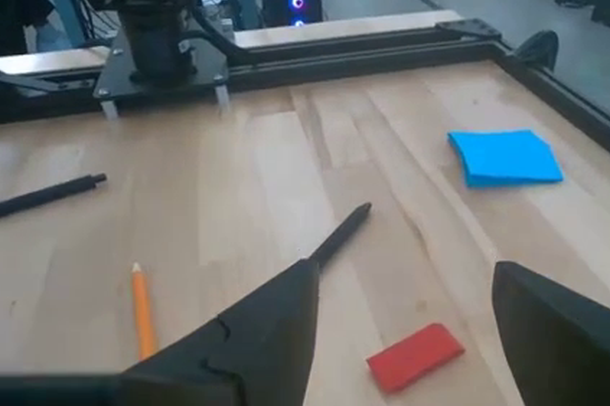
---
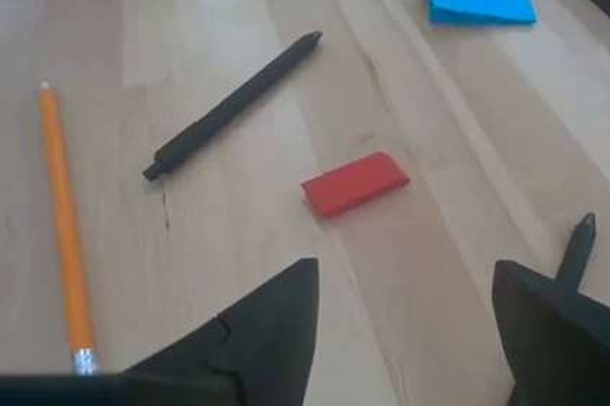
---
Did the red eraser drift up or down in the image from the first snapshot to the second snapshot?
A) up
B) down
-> A)
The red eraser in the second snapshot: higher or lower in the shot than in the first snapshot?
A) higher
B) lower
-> A)
